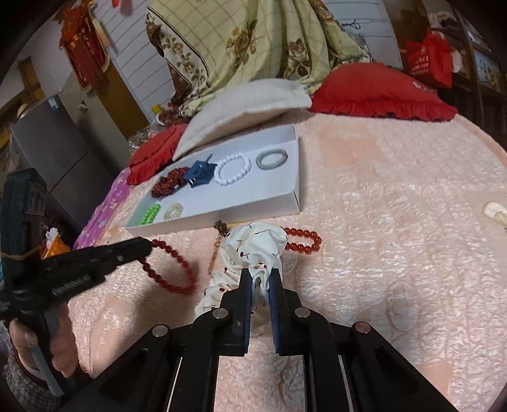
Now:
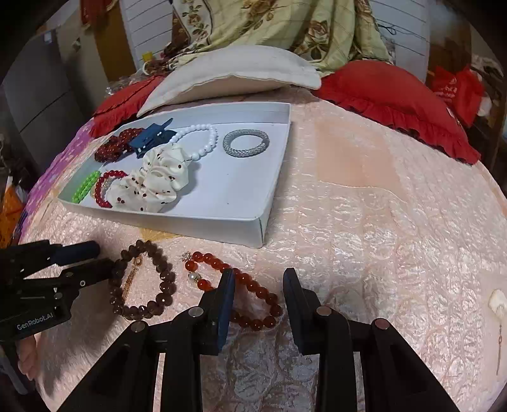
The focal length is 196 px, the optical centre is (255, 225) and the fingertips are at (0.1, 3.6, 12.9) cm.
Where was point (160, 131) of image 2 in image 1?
[205, 164]
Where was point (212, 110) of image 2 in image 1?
[238, 142]
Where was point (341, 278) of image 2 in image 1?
[351, 216]
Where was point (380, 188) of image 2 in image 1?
[366, 161]
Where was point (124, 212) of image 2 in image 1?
[193, 215]
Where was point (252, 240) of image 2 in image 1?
[292, 208]
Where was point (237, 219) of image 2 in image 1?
[279, 195]
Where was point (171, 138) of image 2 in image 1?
[215, 168]
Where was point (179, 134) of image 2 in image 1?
[219, 165]
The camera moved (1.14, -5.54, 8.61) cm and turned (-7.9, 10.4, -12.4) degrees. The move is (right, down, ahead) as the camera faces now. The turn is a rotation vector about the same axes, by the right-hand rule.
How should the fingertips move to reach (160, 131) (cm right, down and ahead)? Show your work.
Same point in image 1: (205, 164)
Lens distortion: too large to triangulate
Depth: about 24.5 cm
Right of the camera: about -14.2 cm
Down from the camera: about -14.2 cm
From the fingertips = (right, down, depth) - fingertips = (-14.2, -14.2, 24.5) - (0.1, 3.6, 12.9) = (-14.3, -17.8, 11.6) cm
If I closed now, would that point be between the fingertips? no
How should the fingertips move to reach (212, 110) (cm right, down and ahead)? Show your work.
Same point in image 1: (238, 142)
Lens distortion: too large to triangulate
Depth: about 25.9 cm
Right of the camera: about -6.5 cm
Down from the camera: about -17.7 cm
From the fingertips = (right, down, depth) - fingertips = (-6.5, -17.7, 25.9) - (0.1, 3.6, 12.9) = (-6.6, -21.3, 13.0) cm
If I closed now, would that point be between the fingertips? no
